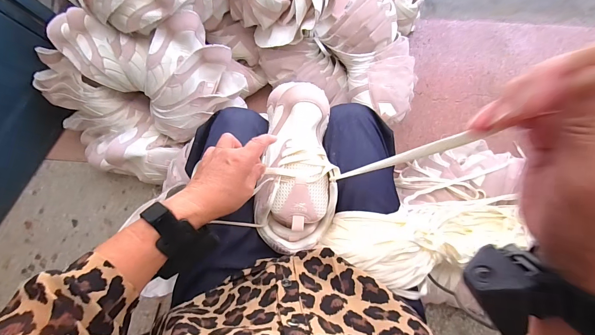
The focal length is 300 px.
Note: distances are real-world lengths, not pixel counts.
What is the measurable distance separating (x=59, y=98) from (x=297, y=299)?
2.611 ft

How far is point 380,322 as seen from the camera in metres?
0.294

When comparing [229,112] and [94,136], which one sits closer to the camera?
[229,112]

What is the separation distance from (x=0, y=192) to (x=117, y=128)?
1.256 feet

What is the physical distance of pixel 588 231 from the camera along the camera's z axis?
13.7 centimetres

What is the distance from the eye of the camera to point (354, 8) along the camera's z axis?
69.8 centimetres

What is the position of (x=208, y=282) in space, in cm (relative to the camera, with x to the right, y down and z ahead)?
(-11.8, 15.2, 40.2)

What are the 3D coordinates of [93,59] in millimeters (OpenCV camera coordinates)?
(-452, -240, 672)

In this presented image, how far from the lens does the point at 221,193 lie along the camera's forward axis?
317 millimetres

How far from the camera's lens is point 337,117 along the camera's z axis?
0.483 m

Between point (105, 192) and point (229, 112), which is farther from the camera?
point (105, 192)

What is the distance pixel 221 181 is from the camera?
32.1cm

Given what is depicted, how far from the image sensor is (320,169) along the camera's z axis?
1.371ft

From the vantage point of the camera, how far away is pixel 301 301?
0.311 m

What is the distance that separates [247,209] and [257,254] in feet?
0.217

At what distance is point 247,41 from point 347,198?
0.585 m

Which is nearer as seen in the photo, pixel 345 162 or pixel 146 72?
pixel 345 162

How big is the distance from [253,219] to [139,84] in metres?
0.483

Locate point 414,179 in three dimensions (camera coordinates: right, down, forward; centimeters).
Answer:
(29.6, 3.1, 76.3)

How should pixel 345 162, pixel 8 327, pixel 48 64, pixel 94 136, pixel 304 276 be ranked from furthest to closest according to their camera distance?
pixel 94 136, pixel 48 64, pixel 345 162, pixel 304 276, pixel 8 327

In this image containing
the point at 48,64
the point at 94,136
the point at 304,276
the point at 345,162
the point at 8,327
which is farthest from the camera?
the point at 94,136

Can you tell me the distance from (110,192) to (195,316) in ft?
2.409

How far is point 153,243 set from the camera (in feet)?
0.915
